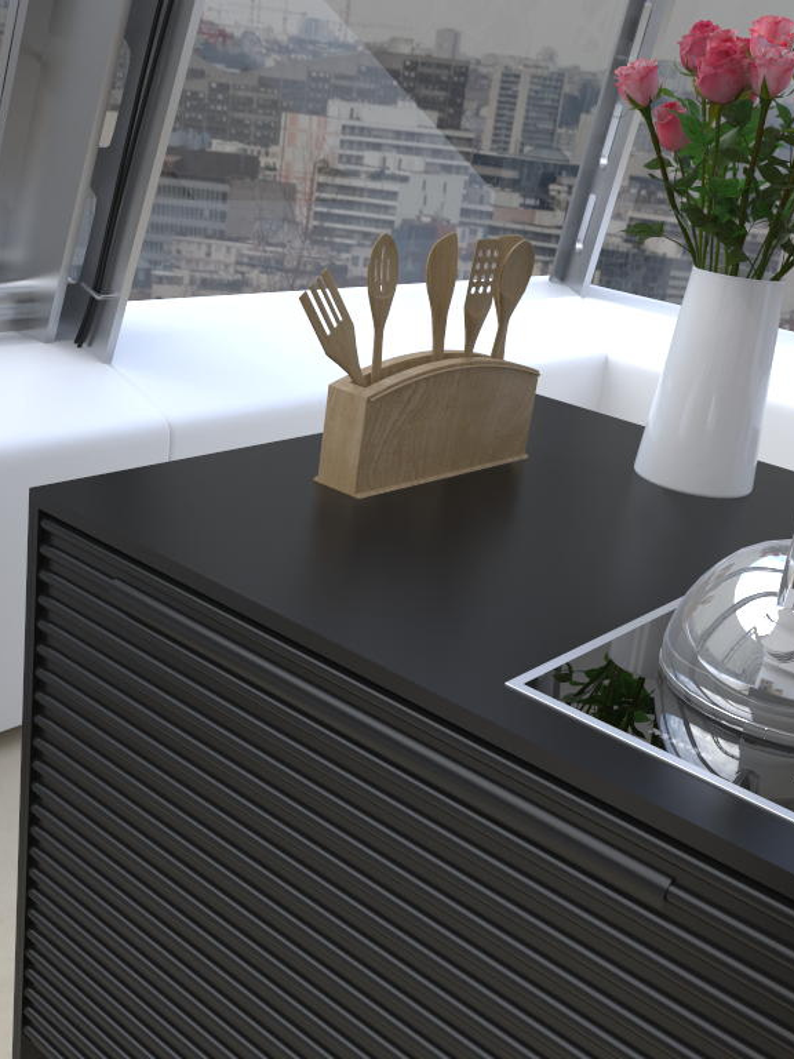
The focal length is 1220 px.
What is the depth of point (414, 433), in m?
1.532
